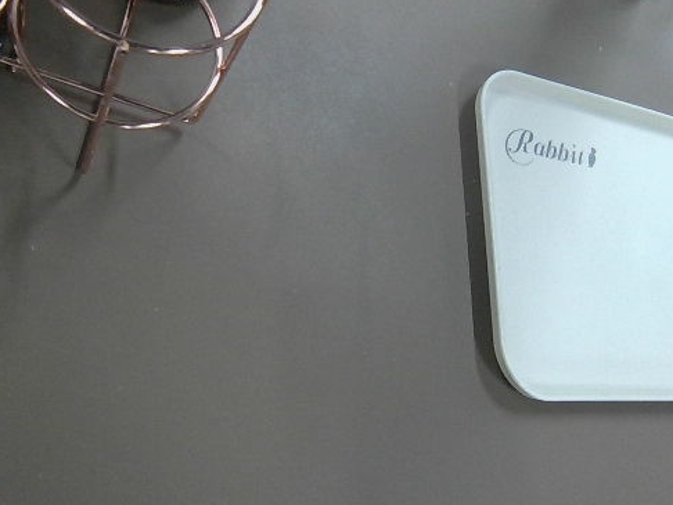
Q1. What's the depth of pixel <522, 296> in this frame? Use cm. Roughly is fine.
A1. 41 centimeters

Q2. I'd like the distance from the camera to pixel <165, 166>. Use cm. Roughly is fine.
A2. 33 centimeters

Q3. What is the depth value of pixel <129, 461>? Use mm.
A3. 285 millimeters

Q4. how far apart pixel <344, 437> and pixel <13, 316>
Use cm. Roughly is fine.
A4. 17 centimeters

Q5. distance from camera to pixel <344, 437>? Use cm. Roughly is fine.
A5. 34 centimeters

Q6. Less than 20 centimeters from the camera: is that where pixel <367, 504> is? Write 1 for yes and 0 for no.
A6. 0

